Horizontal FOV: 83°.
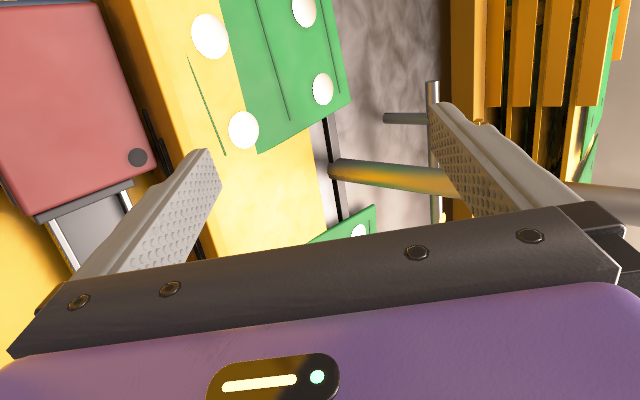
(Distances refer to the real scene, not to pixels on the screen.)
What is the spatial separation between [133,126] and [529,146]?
36.68 inches

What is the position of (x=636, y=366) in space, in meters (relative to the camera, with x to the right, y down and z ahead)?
(0.038, 0.020, 0.043)

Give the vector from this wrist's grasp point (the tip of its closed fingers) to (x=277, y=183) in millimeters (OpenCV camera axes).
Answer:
(-55, 5, 284)

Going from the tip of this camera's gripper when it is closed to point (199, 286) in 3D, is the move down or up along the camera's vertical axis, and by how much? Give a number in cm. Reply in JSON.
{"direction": "down", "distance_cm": 4.4}

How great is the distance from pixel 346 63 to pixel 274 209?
259 mm

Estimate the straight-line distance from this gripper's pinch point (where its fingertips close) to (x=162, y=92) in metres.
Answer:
0.163

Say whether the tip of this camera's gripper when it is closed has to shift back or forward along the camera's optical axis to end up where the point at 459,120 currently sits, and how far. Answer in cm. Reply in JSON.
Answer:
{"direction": "back", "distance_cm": 3.7}

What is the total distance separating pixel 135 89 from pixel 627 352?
34.2 cm

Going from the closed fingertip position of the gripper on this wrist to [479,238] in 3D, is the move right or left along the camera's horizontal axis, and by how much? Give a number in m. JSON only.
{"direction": "right", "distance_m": 0.031}

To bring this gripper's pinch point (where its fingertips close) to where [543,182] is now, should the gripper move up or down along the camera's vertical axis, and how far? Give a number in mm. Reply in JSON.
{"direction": "down", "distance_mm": 22}

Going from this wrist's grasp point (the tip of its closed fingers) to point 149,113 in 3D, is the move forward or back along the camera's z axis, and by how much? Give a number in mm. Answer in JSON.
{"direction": "forward", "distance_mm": 121}

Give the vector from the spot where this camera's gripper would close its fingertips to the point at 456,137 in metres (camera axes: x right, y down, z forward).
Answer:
(0.052, 0.003, -0.049)

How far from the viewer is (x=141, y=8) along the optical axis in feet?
0.841

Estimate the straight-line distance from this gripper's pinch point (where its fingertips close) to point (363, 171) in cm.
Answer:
33.9

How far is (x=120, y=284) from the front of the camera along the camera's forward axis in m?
0.079

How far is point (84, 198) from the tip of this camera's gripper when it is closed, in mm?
203

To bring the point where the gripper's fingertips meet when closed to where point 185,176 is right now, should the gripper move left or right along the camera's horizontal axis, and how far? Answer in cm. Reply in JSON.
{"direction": "left", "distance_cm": 5.8}

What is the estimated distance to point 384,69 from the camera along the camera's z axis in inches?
25.12

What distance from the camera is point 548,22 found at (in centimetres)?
69.6

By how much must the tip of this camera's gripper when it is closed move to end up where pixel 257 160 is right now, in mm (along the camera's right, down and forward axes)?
(-75, -22, 252)
